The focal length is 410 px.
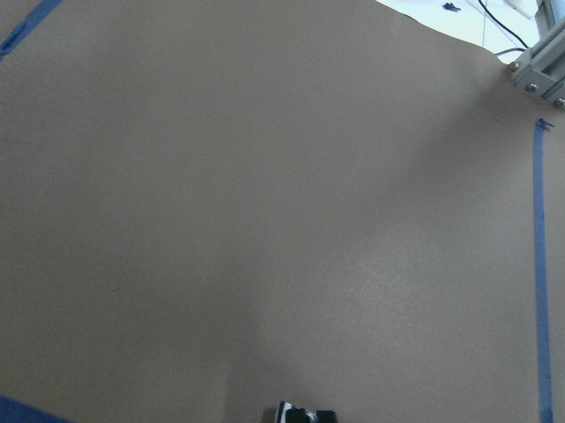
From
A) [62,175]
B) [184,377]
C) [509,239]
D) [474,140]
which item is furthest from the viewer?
[474,140]

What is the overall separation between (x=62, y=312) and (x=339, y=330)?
148mm

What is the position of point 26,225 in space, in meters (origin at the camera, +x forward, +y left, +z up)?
(0.218, 0.136, -0.006)

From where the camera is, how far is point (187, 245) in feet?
0.78

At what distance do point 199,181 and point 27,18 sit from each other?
0.16 m

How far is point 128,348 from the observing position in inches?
8.09

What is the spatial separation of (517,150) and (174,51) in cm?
29.5

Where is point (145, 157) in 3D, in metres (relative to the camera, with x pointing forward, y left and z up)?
(0.254, 0.085, 0.035)

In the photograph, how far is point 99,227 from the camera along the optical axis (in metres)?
0.23

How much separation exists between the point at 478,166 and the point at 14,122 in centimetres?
33.1

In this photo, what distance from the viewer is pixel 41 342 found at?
0.20m

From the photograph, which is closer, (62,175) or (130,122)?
(62,175)

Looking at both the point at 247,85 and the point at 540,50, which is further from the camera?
the point at 540,50

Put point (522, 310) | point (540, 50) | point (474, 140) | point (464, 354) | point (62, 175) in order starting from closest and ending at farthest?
point (62, 175) < point (464, 354) < point (522, 310) < point (474, 140) < point (540, 50)

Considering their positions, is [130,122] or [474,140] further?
[474,140]

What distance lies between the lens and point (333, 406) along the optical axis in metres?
0.22

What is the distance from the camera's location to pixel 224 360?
0.707 ft

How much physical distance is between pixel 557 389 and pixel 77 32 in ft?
1.31

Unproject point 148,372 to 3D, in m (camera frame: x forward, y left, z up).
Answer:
(0.203, 0.067, -0.079)

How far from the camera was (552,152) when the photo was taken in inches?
14.49

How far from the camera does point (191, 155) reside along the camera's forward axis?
26.4cm

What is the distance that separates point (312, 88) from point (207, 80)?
8.2 cm

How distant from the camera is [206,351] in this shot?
21.5cm
